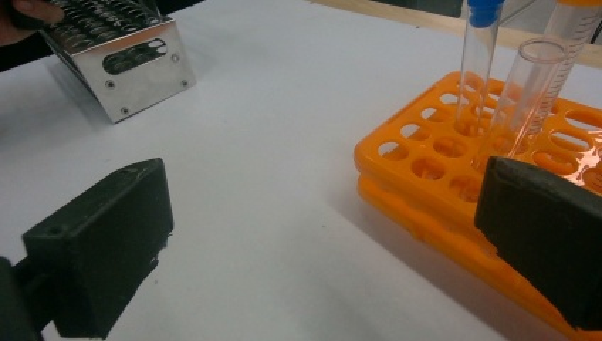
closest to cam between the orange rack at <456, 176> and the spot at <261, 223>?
The orange rack at <456, 176>.

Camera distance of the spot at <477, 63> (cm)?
About 15.9 cm.

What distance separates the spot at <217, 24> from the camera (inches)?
About 19.1 in.

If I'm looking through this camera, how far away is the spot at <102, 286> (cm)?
About 6.0 cm.

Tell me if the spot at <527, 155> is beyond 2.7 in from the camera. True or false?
True.

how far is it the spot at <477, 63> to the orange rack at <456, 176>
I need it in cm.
About 6.0 cm.

